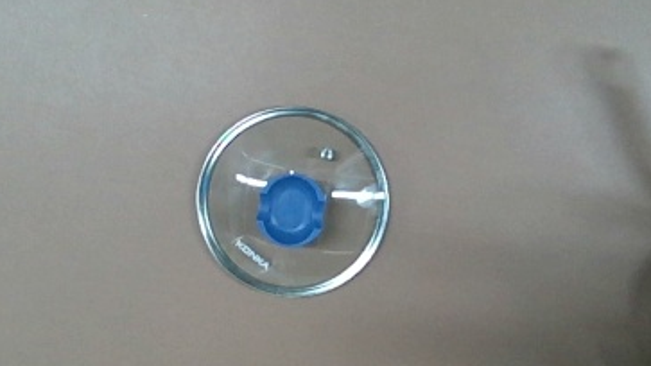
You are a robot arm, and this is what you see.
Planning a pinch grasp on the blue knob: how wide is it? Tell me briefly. Looks like 5 cm.
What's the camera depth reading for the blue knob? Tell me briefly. 58 cm.
